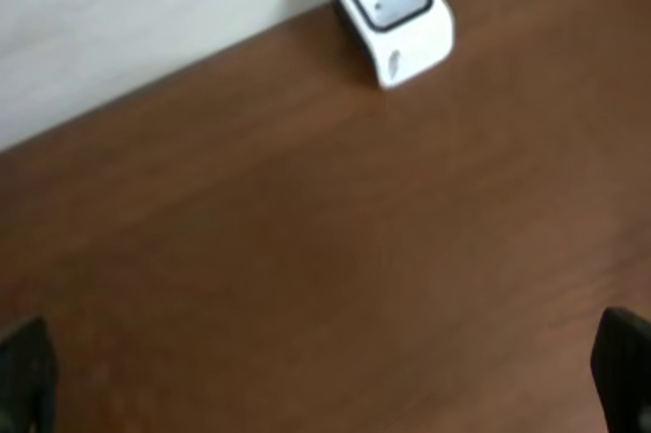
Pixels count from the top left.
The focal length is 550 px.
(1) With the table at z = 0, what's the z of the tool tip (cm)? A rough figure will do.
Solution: 39 cm.
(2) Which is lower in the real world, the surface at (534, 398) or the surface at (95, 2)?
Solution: The surface at (534, 398).
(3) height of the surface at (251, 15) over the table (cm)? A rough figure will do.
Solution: 3 cm.
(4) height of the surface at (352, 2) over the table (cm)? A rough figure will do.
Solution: 8 cm.
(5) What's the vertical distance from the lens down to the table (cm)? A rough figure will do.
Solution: 49 cm.
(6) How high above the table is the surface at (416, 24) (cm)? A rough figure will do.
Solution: 6 cm.
